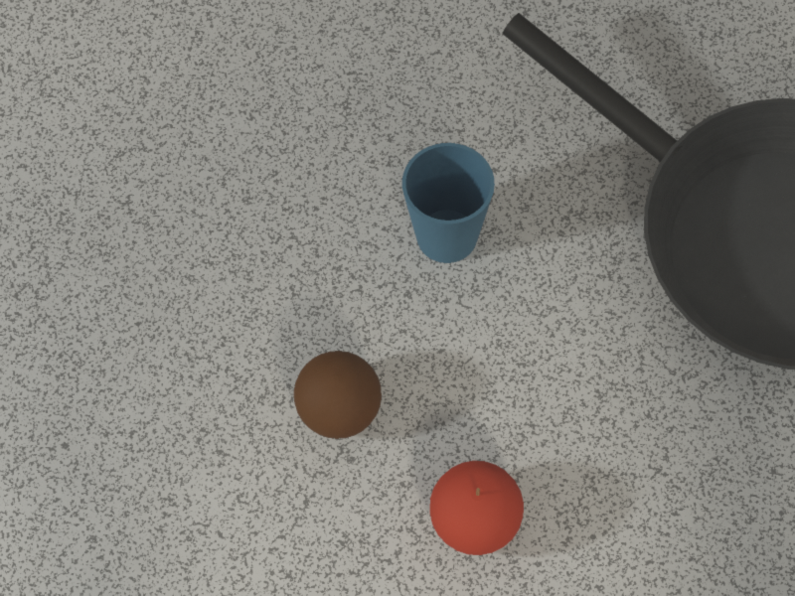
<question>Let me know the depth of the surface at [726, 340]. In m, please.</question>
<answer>1.30</answer>
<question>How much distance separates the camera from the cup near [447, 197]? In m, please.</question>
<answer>1.35</answer>
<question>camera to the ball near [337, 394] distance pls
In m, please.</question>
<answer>1.23</answer>
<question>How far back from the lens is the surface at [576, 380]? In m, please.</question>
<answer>1.30</answer>
